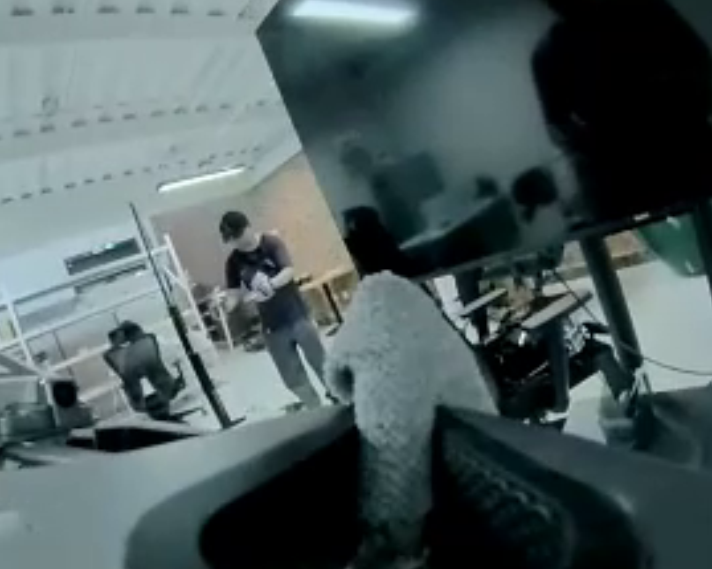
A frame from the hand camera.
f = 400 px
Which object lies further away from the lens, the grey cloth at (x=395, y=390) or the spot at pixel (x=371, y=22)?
spot at pixel (x=371, y=22)
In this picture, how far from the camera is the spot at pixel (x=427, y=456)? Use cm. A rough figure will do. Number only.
10
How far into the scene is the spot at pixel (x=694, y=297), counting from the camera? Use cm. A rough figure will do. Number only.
197
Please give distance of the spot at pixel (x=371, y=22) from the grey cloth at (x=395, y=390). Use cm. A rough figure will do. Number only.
73
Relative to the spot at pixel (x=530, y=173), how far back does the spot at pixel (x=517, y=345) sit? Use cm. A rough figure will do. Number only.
83
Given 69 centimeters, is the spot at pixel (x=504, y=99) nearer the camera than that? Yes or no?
yes
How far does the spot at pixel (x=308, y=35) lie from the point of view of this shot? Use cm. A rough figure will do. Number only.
75
